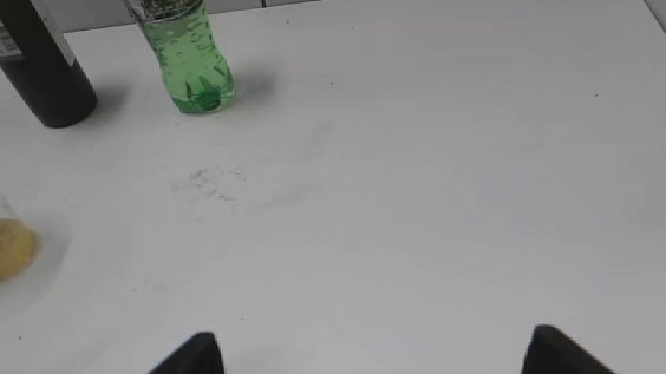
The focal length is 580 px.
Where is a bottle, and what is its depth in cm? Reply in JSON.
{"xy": [38, 60], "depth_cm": 50.1}
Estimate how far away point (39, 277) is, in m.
0.440
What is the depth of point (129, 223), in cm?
46.6
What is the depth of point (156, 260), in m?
0.439
